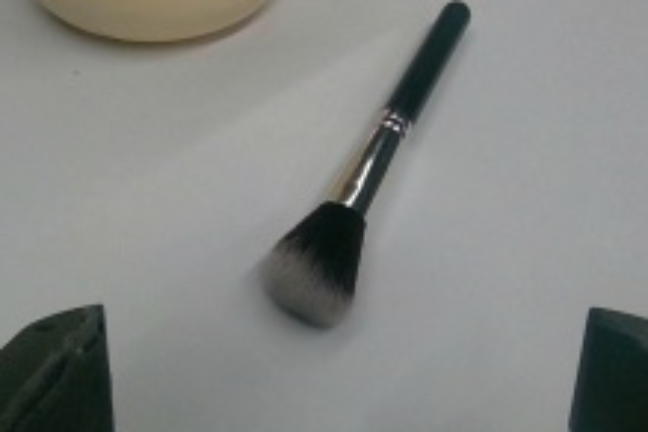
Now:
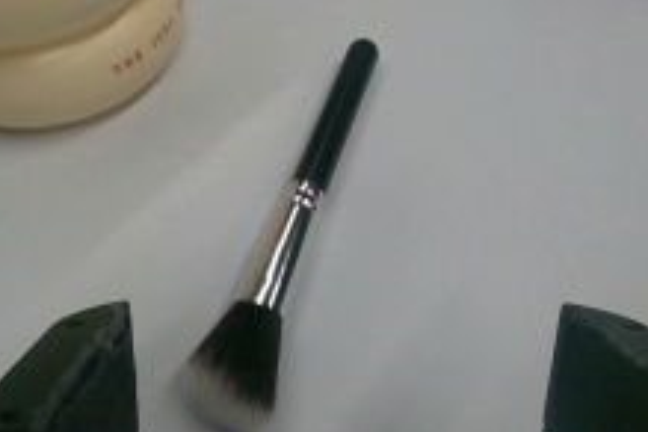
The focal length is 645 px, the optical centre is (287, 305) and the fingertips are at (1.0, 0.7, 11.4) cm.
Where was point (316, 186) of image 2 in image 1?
[405, 117]
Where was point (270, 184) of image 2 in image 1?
[357, 117]
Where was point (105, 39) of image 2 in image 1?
out of view
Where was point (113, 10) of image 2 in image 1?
out of view
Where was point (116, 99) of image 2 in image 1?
[219, 24]
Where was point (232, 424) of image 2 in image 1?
[311, 307]
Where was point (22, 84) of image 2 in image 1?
out of view
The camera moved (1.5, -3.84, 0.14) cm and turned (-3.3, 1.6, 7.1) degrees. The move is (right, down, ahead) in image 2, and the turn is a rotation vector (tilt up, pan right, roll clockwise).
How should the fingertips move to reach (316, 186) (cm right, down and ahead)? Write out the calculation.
Same point in image 1: (405, 117)
Lens distortion: small
With the camera's turn undone = (405, 117) rotated by (3.3, -1.6, -7.1) degrees = (362, 65)
Shift in y = 65 - 186 = -121 px
Pixels from centre = 65 - 305 = -240 px
Depth = (focal length * move down - pixels from centre * move ahead) / shift = (645 * (-3.84) - (-240) * 0.14) / (-121) = (-2476.8 - (-33.6)) / (-121) = -2443.2 / (-121) = 20.2 cm
Right of the camera = (x - centre x) * depth / focal length = (316 - 287) * 20.2 / 645 = 0.9 cm
Down from the camera = (y - centre y) * depth / focal length = (186 - 305) * 20.2 / 645 = -3.7 cm
Offset = (right, down, depth) - fingertips = (0.9, -3.7, 20.2) - (1.0, 0.7, 11.4) = (-0.1, -4.4, 8.8) cm
Would closing now pinch that exact spot? no
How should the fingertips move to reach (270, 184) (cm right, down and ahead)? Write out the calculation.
Same point in image 1: (357, 117)
Lens distortion: small
With the camera's turn undone = (357, 117) rotated by (3.3, -1.6, -7.1) degrees = (314, 70)
Shift in y = 70 - 184 = -114 px
Pixels from centre = 70 - 305 = -235 px
Depth = (focal length * move down - pixels from centre * move ahead) / shift = (645 * (-3.84) - (-235) * 0.14) / (-114) = (-2476.8 - (-32.9)) / (-114) = -2443.9 / (-114) = 21.4 cm
Right of the camera = (x - centre x) * depth / focal length = (270 - 287) * 21.4 / 645 = -0.6 cm
Down from the camera = (y - centre y) * depth / focal length = (184 - 305) * 21.4 / 645 = -4.0 cm
Offset = (right, down, depth) - fingertips = (-0.6, -4.0, 21.4) - (1.0, 0.7, 11.4) = (-1.6, -4.7, 10.0) cm
Would closing now pinch that exact spot? no
